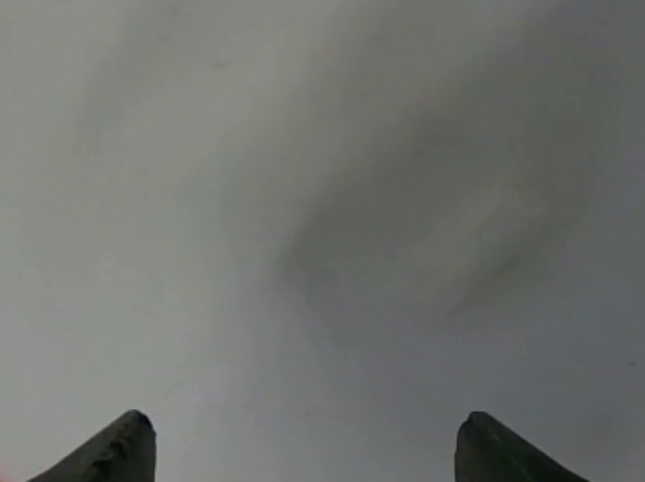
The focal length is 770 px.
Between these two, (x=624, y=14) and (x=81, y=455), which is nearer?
(x=81, y=455)

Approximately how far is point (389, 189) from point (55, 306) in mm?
127

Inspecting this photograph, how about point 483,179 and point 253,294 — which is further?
point 253,294

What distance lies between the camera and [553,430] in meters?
0.197

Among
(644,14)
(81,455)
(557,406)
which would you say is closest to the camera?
(81,455)

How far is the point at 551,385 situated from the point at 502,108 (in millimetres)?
73

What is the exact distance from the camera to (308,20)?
0.162 meters

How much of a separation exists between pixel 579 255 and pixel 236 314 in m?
0.096

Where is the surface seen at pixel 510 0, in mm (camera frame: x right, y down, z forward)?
(34, -44, 145)

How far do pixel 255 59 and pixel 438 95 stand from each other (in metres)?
0.041

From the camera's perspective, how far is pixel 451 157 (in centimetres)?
16.7

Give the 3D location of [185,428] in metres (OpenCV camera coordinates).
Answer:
(-0.047, 0.064, 0.257)

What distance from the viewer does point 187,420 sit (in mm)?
254

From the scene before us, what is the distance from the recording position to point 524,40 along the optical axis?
0.148 meters

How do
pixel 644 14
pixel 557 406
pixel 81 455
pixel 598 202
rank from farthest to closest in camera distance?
pixel 557 406 → pixel 598 202 → pixel 644 14 → pixel 81 455

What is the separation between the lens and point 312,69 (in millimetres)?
168

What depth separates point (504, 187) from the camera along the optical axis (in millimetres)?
165

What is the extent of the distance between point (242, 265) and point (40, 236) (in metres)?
0.069

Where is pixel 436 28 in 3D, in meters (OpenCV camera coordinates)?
(0.022, -0.041, 0.153)

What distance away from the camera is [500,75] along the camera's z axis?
0.153 m

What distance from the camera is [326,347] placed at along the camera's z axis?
21.1 cm

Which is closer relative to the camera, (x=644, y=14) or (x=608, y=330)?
(x=644, y=14)

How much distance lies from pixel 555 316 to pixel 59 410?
7.44 inches
